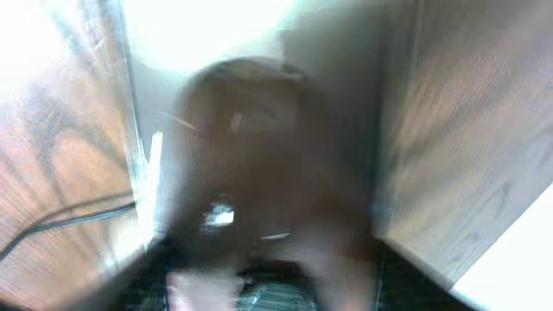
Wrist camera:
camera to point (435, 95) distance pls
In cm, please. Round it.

roughly 24 centimetres

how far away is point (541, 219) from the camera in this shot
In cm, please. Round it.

roughly 46 centimetres

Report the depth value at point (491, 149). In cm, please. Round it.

roughly 32 centimetres

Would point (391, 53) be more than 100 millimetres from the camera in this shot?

yep

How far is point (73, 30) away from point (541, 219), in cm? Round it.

roughly 65 centimetres

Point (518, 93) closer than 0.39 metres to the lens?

yep

